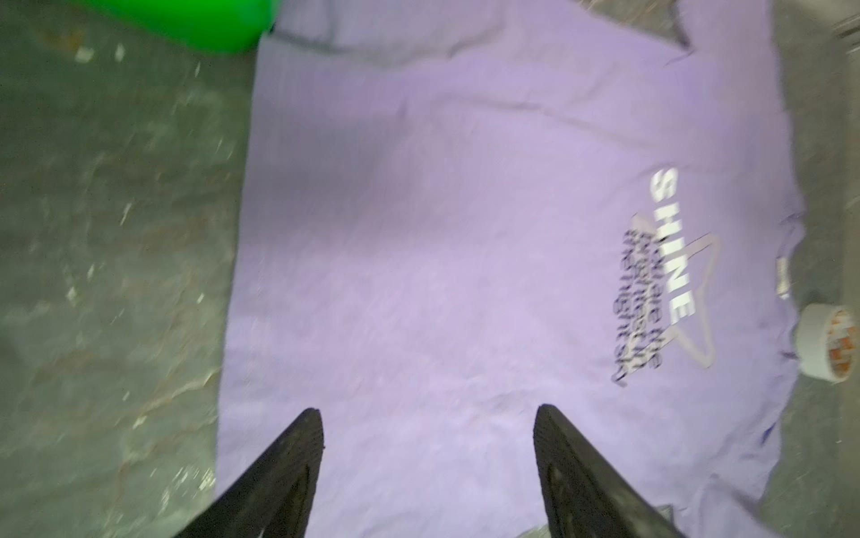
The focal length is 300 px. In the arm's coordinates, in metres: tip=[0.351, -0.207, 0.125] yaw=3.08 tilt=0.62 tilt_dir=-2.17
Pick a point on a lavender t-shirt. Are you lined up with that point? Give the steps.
Lavender t-shirt: pixel (524, 204)
Going straight down, the gripper lands at: (368, 350)
Gap right in the picture ≈ 0.121 m
Gap up in the picture ≈ 0.099 m
Picture right, in the arm's axes = (cos(yaw), sin(yaw)) = (cos(3.08), sin(3.08)) = (-0.998, 0.062)
Picture up, in the arm's axes = (-sin(yaw), cos(yaw)) = (-0.062, -0.998)
Move = gap right × picture right + gap up × picture up = 0.121 × (-0.998, 0.062) + 0.099 × (-0.062, -0.998) = (-0.127, -0.091) m
New position = tip + move = (0.351, -0.207) + (-0.127, -0.091) = (0.224, -0.298) m
Distance to move = √((-0.127)² + (-0.091)²) = 0.156 m
Lined up (within 0.02 m)? 0.156 ≥ 0.02, so no
